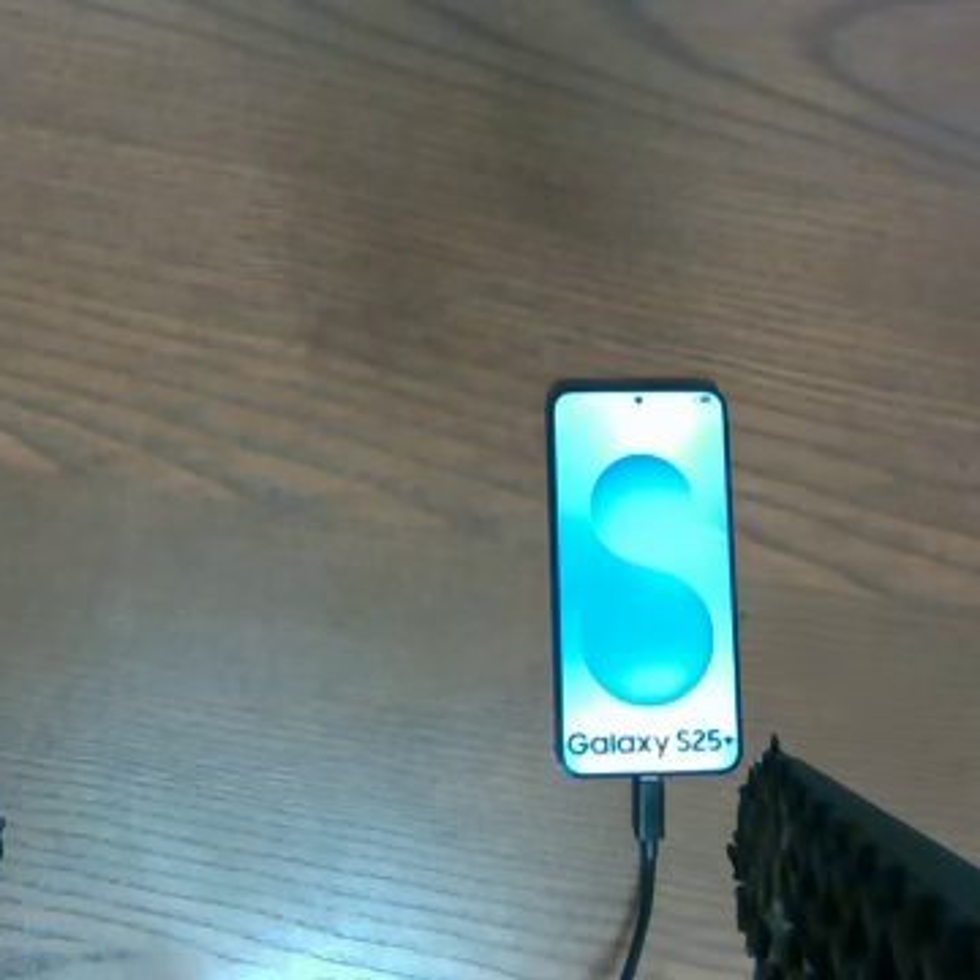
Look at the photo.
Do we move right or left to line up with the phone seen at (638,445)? Pretty sure it's right.
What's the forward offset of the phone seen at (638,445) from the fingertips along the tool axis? 10.5 inches forward.
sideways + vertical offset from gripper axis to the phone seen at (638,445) It's 4.2 inches right and 2.8 inches down.
